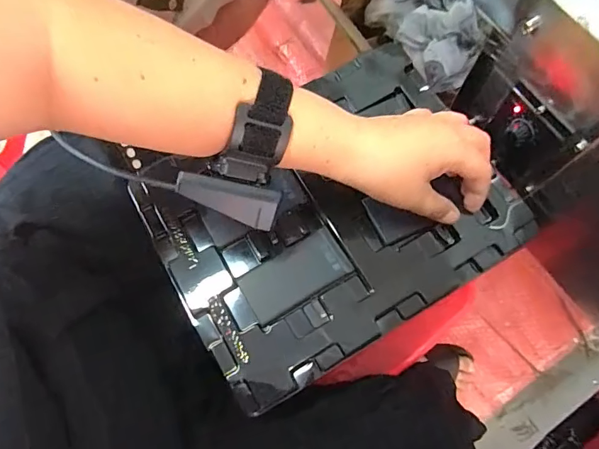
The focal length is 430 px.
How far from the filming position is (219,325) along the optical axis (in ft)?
1.099

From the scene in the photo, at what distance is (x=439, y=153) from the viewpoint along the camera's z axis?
0.975 ft

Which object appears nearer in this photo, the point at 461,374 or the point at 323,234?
the point at 323,234

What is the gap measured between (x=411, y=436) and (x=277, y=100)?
0.959 ft

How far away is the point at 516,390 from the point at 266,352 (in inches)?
32.48

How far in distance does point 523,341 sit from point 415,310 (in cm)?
76.8

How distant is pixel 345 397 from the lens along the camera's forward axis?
40.2cm

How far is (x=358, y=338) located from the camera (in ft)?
1.084

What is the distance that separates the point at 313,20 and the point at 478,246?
1138 mm

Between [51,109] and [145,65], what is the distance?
0.171 feet

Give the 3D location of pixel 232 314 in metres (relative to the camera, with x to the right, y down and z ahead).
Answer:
(-0.053, 0.071, 0.339)

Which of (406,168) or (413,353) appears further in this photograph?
(413,353)

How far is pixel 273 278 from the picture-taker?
0.349 meters

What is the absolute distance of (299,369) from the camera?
0.326 meters

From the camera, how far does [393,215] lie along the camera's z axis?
363mm

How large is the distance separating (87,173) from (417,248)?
30.9 centimetres

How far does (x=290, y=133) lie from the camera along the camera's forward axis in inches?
10.64

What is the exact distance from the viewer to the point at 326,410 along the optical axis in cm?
38.6

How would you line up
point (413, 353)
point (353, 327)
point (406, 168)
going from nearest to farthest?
point (406, 168) < point (353, 327) < point (413, 353)

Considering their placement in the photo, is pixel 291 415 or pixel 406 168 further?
pixel 291 415

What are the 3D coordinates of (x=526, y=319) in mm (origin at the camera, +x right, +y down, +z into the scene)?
(501, 210, 952)

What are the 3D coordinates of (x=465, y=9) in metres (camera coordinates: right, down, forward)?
(0.321, -0.417, 0.836)

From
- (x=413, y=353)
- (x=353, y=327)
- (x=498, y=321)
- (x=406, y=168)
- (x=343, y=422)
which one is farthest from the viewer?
(x=498, y=321)
